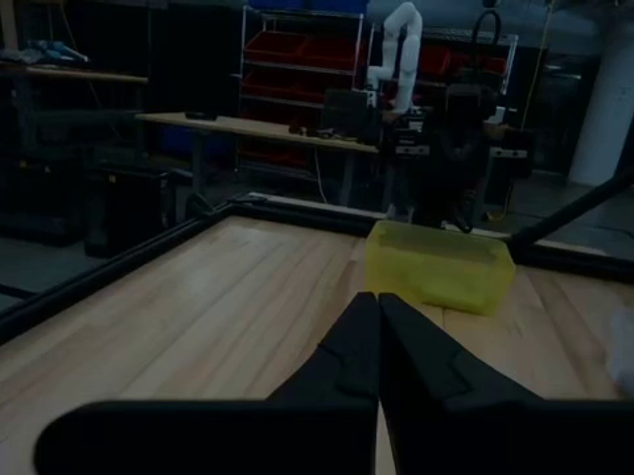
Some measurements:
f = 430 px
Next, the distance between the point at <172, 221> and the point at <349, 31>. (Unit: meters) 2.37
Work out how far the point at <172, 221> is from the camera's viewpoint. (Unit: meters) 2.55
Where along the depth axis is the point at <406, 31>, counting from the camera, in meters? 2.44
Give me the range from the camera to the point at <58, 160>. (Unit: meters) 2.56
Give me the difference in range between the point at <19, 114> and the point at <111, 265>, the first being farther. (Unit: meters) 2.51
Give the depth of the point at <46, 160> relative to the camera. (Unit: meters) 2.56
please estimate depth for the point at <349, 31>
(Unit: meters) 3.74
